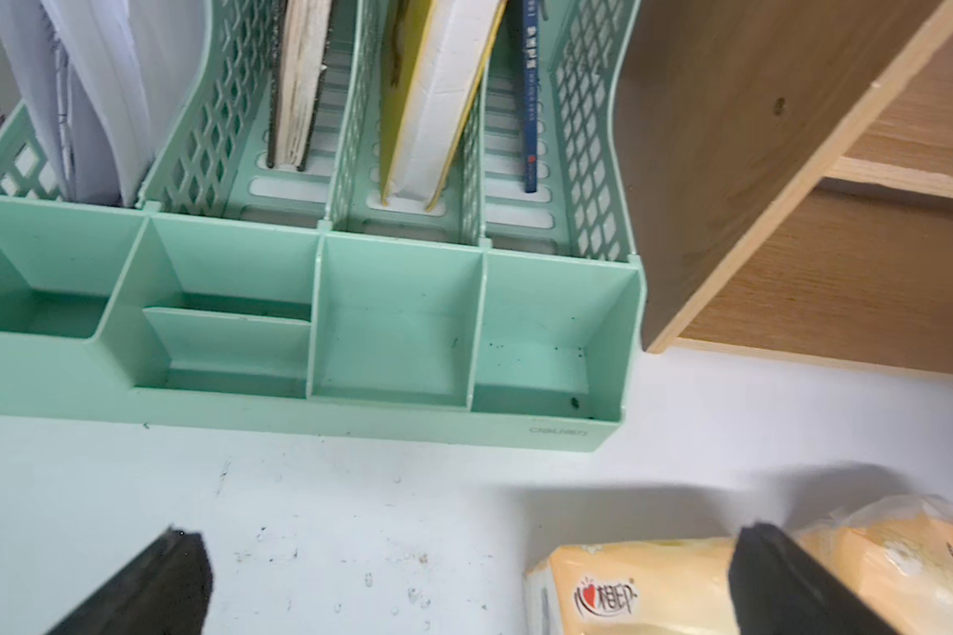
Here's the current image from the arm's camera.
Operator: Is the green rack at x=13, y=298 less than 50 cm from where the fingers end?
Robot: yes
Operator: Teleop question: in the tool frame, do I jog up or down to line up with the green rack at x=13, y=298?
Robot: down
